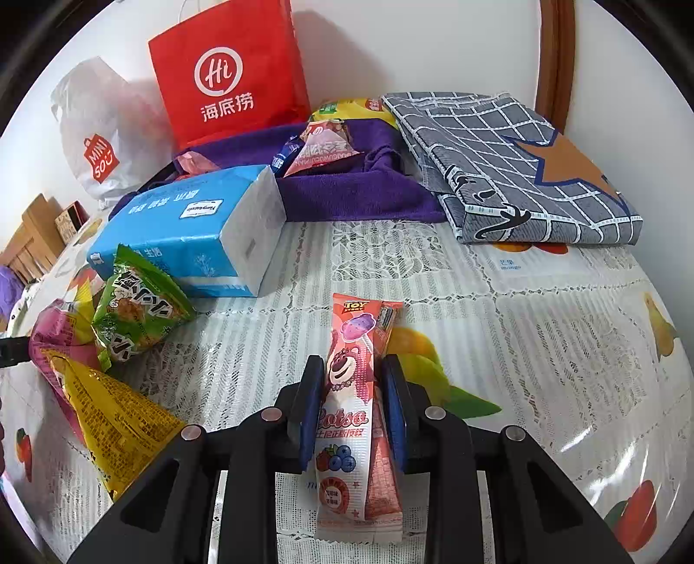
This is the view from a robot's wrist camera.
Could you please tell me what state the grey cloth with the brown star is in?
The grey cloth is folded and lying flat on the table.
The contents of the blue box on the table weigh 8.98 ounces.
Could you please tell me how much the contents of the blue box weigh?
The contents of the blue box weigh 8.98 ounces.
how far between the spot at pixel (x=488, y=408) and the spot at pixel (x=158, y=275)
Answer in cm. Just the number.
19.5
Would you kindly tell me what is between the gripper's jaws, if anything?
A slim pink packet with a cartoon bear on it is between the jaws.
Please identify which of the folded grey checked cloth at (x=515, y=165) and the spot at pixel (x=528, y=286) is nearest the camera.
spot at pixel (x=528, y=286)
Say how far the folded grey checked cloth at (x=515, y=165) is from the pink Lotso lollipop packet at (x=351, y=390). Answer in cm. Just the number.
29.0
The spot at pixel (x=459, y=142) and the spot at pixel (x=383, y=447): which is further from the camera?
spot at pixel (x=459, y=142)
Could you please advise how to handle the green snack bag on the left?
Grip gently, avoid crushing it.
